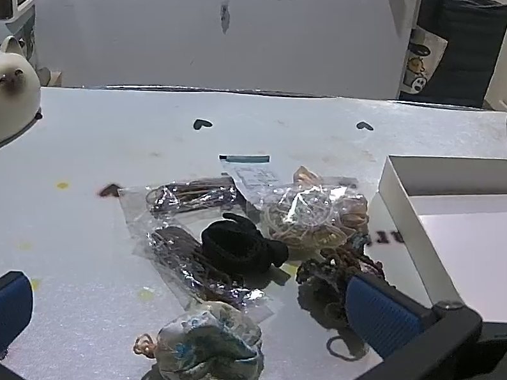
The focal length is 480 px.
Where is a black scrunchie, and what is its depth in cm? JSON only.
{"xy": [237, 243], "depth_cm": 46.1}
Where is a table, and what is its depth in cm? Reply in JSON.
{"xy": [76, 211], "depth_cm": 52.5}
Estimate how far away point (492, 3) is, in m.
1.339
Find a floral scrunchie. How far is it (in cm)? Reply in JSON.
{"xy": [205, 349], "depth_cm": 33.3}
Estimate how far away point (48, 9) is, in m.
1.308
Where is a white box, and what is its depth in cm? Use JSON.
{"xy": [504, 230], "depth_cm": 51.0}
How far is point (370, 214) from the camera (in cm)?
53.9
